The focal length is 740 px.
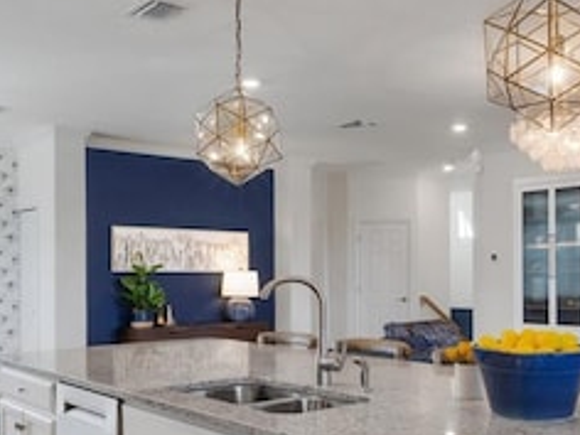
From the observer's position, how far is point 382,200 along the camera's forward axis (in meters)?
10.0

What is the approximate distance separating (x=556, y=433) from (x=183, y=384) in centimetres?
132

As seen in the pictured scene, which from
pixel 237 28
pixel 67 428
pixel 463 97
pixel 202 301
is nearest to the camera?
pixel 67 428

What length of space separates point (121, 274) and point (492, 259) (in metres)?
3.89

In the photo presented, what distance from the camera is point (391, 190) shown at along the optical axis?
10007mm

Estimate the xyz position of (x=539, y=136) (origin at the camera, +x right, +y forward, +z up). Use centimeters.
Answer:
(92, 270, 29)

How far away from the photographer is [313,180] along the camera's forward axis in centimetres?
953

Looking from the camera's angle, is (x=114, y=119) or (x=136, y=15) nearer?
(x=136, y=15)

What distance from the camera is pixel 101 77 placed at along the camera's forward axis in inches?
209

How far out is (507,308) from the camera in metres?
7.61

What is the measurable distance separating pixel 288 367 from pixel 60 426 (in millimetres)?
917

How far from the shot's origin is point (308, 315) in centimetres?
872

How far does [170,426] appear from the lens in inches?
88.8

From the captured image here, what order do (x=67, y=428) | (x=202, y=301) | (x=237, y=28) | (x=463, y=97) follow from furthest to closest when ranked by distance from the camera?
(x=202, y=301), (x=463, y=97), (x=237, y=28), (x=67, y=428)

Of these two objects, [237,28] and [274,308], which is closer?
[237,28]

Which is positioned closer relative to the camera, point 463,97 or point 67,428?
point 67,428

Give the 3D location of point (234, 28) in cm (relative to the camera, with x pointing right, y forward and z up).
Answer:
(-30, 424, 105)

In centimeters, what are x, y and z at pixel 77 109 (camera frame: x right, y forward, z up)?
(-175, 629, 88)

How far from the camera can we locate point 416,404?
214 cm

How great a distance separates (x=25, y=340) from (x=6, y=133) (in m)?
2.17

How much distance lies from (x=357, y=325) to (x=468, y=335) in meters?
1.49

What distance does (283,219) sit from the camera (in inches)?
336

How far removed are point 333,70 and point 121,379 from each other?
9.70ft
